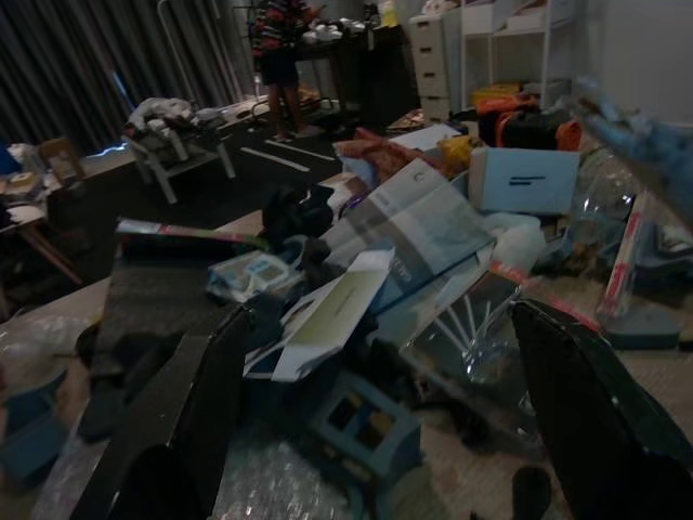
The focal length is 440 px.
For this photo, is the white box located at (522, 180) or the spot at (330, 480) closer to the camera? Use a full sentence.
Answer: Checking the white box located at (522, 180) against the spot at (330, 480), the one with less depth is the spot at (330, 480).
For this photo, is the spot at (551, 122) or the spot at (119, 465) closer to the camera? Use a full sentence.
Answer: Checking the spot at (551, 122) against the spot at (119, 465), the one with less depth is the spot at (119, 465).
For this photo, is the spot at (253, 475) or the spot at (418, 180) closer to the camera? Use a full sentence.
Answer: Checking the spot at (253, 475) against the spot at (418, 180), the one with less depth is the spot at (253, 475).
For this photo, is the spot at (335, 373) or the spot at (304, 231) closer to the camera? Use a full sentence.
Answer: Checking the spot at (335, 373) against the spot at (304, 231), the one with less depth is the spot at (335, 373).
